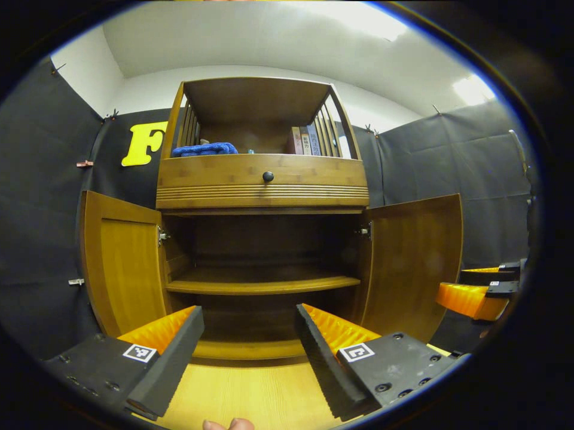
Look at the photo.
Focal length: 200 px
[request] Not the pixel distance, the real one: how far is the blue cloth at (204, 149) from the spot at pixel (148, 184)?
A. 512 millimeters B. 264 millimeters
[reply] A.
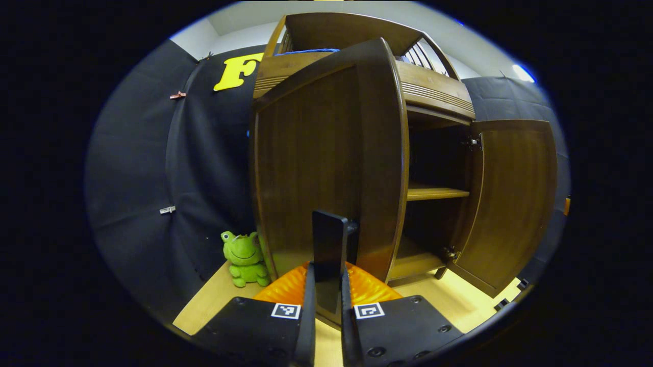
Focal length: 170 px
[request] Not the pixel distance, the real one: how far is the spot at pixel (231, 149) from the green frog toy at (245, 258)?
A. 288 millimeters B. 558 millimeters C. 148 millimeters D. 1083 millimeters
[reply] B.
